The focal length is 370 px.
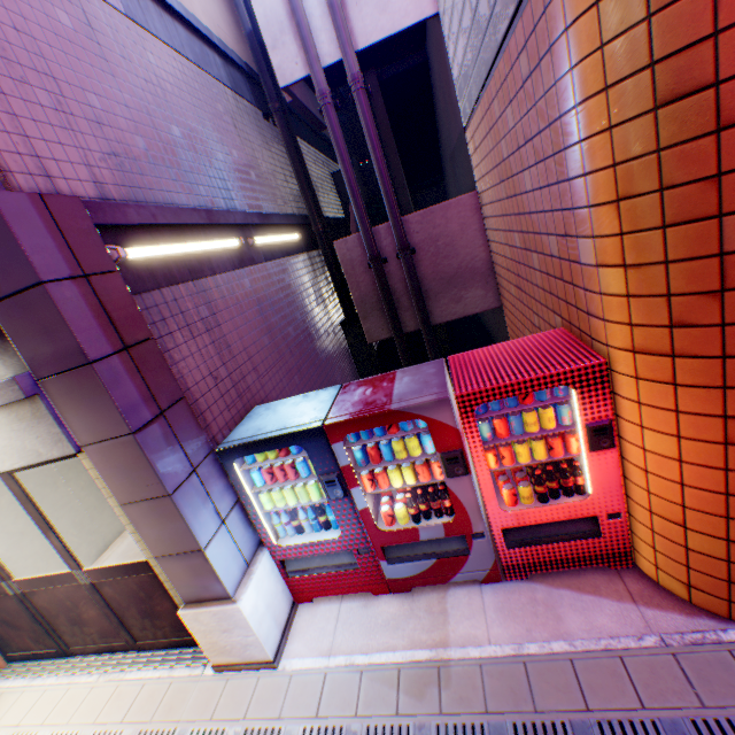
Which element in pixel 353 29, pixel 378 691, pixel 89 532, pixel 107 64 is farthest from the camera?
pixel 89 532

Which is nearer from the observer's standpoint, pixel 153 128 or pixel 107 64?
pixel 107 64

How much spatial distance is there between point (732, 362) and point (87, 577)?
5.67m

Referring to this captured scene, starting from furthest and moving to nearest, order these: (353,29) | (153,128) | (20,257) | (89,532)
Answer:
1. (89,532)
2. (353,29)
3. (153,128)
4. (20,257)

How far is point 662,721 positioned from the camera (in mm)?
2373

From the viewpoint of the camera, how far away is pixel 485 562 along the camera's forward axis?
3.48m

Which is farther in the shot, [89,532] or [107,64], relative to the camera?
[89,532]

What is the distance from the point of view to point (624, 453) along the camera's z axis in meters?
2.89

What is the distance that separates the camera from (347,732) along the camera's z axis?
2.87 meters

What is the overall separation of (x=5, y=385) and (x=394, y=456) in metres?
3.04

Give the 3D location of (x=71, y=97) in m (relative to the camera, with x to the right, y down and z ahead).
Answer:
(-2.53, -2.32, 3.15)

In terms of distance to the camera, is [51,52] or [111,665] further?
[111,665]

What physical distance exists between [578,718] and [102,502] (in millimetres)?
7329

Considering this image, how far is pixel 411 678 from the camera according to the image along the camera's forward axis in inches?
121

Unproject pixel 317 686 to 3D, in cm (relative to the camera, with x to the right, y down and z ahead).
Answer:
(-44, 281, 324)

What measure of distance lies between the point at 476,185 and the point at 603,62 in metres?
4.52

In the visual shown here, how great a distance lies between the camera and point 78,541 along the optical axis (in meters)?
6.00

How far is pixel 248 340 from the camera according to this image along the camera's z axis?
4875 millimetres

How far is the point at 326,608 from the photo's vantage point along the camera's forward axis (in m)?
3.94

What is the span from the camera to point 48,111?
2900 millimetres

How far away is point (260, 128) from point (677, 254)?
7718 mm

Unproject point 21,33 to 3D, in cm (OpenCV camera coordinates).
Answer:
(-268, -258, 284)

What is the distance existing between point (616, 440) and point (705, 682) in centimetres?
163
